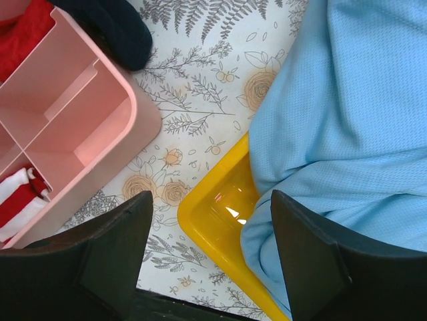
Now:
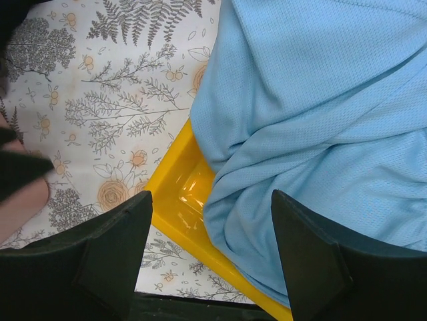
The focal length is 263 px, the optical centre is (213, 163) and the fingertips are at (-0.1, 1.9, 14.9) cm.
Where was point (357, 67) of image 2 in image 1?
out of view
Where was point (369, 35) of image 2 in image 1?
out of view
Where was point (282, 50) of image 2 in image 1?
[373, 86]
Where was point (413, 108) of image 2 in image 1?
out of view
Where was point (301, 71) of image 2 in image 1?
[389, 113]
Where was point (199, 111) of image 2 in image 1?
[260, 127]
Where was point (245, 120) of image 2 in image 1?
[306, 145]
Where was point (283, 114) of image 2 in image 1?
[359, 154]
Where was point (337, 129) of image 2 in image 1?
[418, 182]
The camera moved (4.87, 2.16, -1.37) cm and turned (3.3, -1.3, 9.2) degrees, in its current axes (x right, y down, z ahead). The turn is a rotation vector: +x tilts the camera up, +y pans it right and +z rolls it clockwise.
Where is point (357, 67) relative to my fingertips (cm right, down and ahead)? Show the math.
Match in image 1: out of view, so can't triangulate
Depth by eye ≈ 15.9 cm
Right of the camera = (x - centre x) × depth / focal length = (357 - 213) × 15.9 / 263 = 8.7 cm
Down from the camera = (y - centre y) × depth / focal length = (67 - 163) × 15.9 / 263 = -5.8 cm
Offset = (right, down, depth) - fingertips = (8.7, -5.8, 15.9) - (-0.1, 1.9, 14.9) = (8.8, -7.7, 1.0) cm
If I closed now, would that point be between the fingertips? no
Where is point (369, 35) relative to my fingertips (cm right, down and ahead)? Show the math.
Match in image 1: out of view, so can't triangulate
Depth by eye ≈ 15.3 cm
Right of the camera ≈ 9.2 cm
Down from the camera ≈ -7.6 cm
Offset = (right, down, depth) - fingertips = (9.2, -7.6, 15.3) - (-0.1, 1.9, 14.9) = (9.3, -9.5, 0.4) cm
If I closed now, would that point be between the fingertips? no
